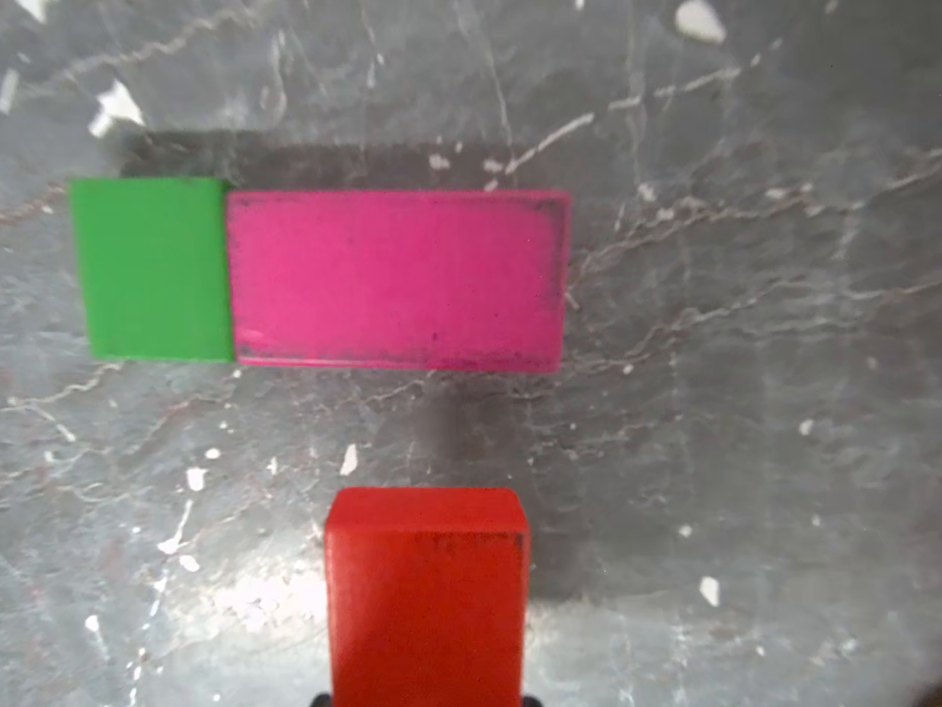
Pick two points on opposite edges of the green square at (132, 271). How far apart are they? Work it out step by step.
Real size ≈ 2.9 cm
Edges: (79, 274), (228, 267)
Size in the image = sqrt((228 - 79)^2 + (274 - 267)^2) = 149 px
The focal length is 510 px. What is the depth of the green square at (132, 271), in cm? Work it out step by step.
Depth = focal length * real size / size in the image = 510 * 2.9 / 149 = 9.9 cm
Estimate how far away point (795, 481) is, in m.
0.11
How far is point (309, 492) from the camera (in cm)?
11.8
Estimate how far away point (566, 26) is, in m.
0.09
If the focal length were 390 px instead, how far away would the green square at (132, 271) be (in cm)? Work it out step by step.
Depth = focal length * real size / size in the image = 390 * 2.9 / 149 = 7.6 cm
